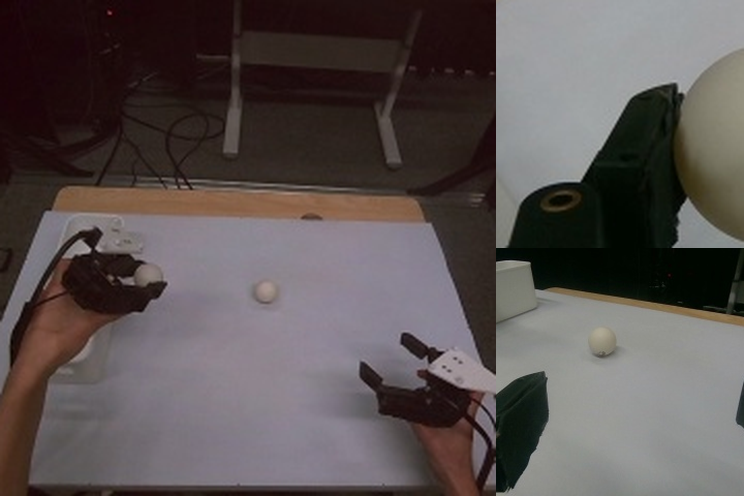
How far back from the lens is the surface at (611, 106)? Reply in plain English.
It's 306 millimeters away.
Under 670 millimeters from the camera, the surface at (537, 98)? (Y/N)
Y
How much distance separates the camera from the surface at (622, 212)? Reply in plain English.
The surface at (622, 212) sits about 78 millimeters away.
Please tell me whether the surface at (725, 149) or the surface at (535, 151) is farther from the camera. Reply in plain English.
The surface at (535, 151), it's more distant.
